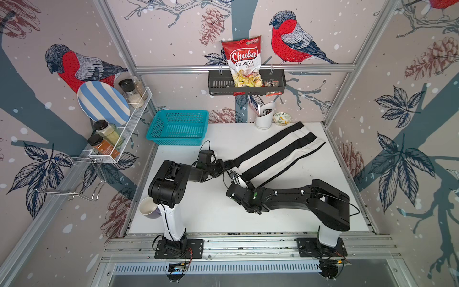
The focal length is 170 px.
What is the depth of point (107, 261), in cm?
72.9
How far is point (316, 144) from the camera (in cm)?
108.4
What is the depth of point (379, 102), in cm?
81.9
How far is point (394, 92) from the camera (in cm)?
73.7
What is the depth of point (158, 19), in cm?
79.3
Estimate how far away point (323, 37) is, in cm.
86.7
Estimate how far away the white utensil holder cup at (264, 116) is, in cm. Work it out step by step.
Actual size ≈ 18.4 cm
Edges: (262, 129), (267, 102)
Apparent size = sqrt((267 - 262)^2 + (129 - 102)^2) = 27 px
Depth = focal length * actual size / apparent size = 170 * 18.4 / 27 = 115.9 cm
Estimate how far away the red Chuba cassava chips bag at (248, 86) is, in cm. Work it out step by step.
Actual size ≈ 14.8 cm
Edges: (234, 87), (263, 85)
Apparent size = sqrt((263 - 234)^2 + (87 - 85)^2) = 29 px
Depth = focal length * actual size / apparent size = 170 * 14.8 / 29 = 86.8 cm
